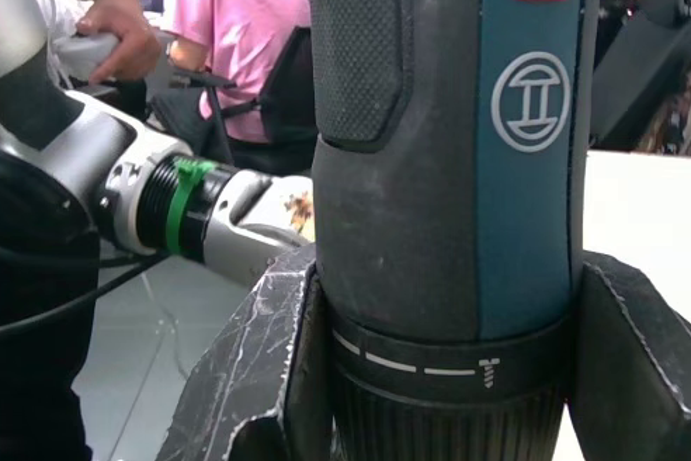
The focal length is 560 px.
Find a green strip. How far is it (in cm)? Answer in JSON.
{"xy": [193, 172], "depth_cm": 27.2}
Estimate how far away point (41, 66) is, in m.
0.252
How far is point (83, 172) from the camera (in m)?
0.267
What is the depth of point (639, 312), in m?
0.069
